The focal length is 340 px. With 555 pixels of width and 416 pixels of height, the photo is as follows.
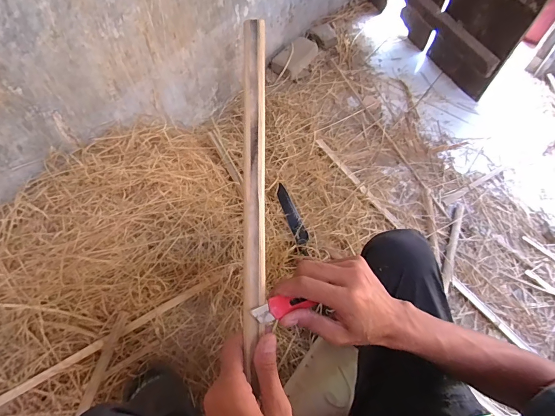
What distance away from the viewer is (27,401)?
0.75 meters

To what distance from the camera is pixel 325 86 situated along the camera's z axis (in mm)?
1388

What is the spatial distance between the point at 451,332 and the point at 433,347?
38mm

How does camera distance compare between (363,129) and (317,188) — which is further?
(363,129)

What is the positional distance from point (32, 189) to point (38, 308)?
0.28 m

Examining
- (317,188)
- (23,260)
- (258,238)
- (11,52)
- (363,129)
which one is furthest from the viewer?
(363,129)

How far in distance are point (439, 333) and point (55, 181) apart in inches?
35.03

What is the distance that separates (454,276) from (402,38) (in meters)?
1.12

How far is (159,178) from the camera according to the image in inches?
35.70

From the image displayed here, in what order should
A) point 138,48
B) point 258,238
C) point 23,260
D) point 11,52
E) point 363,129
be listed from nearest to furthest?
point 258,238 → point 11,52 → point 23,260 → point 138,48 → point 363,129

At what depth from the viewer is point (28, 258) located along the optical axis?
813 mm

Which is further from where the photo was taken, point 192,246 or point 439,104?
point 439,104

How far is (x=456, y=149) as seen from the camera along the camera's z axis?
1243mm

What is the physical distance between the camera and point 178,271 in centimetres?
89.6

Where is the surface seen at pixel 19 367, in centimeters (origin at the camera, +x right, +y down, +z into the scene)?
(-58.4, 36.2, 77.8)

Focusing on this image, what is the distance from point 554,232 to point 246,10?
1216 mm

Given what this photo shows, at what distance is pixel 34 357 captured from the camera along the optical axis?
0.79 meters

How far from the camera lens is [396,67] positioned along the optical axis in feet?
4.81

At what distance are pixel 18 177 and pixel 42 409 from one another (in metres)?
0.53

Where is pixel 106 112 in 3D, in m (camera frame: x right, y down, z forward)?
(-0.469, -0.262, 0.942)

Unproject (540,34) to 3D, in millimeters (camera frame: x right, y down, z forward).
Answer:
(1047, -691, 1365)

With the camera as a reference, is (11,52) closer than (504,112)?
Yes

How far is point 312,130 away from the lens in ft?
4.13
